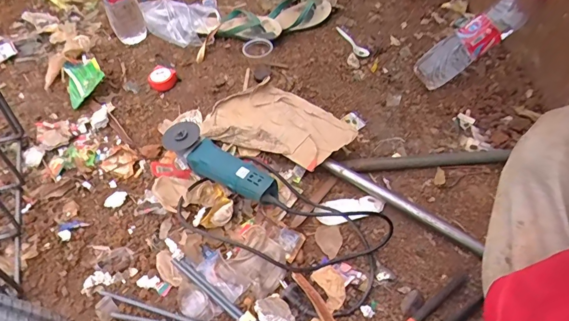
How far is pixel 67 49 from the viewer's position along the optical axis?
104.0 cm

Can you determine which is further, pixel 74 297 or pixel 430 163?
pixel 430 163

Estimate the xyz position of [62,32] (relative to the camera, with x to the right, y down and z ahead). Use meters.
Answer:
(-0.618, -0.355, 1.109)

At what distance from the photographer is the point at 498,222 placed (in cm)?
37.7

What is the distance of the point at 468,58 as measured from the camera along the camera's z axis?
99.3 cm

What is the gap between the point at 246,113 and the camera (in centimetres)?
89.7

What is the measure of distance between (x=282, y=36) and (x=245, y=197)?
569 mm

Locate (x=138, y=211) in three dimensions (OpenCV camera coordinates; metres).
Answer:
(-0.278, 0.096, 0.757)

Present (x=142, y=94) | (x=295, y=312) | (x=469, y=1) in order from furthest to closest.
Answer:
(x=469, y=1) > (x=142, y=94) > (x=295, y=312)

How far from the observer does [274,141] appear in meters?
0.820

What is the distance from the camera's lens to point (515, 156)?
0.360 m

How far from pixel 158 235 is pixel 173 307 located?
0.460ft

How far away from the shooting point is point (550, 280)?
0.274 m

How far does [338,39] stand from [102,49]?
644mm

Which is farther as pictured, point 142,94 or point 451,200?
point 142,94

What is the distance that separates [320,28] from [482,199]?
0.645 meters

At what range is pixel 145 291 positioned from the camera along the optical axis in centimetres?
65.8

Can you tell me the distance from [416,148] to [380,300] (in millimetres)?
356

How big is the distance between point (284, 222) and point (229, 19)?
2.200ft

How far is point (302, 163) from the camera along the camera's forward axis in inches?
30.88

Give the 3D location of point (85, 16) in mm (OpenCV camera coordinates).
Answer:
(-605, -436, 1211)

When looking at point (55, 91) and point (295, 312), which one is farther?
point (55, 91)

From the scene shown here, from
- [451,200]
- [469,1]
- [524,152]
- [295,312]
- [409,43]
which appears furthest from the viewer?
[469,1]
